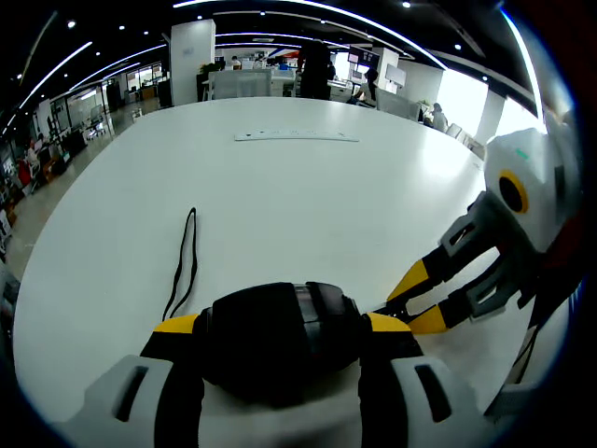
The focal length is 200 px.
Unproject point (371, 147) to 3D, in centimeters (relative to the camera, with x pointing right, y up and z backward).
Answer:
(20.1, 19.8, -42.7)

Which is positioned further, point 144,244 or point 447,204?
point 447,204

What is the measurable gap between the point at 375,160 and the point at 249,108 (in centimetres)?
47.3

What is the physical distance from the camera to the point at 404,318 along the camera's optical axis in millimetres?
135

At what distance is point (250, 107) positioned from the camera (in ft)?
1.97

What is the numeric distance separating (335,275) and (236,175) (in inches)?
7.78

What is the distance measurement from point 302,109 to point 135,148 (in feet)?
1.85

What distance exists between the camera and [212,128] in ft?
1.39

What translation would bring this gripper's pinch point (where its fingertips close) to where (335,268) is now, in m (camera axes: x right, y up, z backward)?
(0.039, 0.020, -0.065)

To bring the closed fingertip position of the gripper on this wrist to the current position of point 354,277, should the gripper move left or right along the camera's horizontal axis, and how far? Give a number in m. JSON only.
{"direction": "right", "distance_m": 0.057}

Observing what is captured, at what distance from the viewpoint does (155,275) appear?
5.96 inches

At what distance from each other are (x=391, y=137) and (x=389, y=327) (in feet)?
2.08

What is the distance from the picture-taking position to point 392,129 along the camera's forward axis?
636 millimetres

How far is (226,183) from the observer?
0.26m

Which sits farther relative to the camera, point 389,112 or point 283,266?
point 389,112

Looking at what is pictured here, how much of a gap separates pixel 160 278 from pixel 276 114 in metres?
0.57

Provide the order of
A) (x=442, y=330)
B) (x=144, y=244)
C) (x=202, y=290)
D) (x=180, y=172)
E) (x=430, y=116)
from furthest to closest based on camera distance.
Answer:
(x=430, y=116), (x=180, y=172), (x=144, y=244), (x=202, y=290), (x=442, y=330)

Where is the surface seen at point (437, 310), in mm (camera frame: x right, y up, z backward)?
(112, -63, -109)

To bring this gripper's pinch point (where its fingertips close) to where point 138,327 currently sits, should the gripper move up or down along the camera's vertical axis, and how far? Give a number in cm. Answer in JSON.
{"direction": "down", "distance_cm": 2.7}

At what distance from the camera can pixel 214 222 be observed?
206 millimetres

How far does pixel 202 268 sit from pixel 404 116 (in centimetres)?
169.6

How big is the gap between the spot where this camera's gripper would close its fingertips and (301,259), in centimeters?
7.4

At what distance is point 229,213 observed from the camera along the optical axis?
8.58 inches

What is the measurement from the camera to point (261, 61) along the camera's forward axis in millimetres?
3959

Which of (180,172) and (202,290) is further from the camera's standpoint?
(180,172)

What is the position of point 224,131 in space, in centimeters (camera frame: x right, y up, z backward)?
(-15.6, 22.9, -41.0)

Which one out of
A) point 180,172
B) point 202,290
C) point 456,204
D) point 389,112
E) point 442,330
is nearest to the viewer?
point 442,330
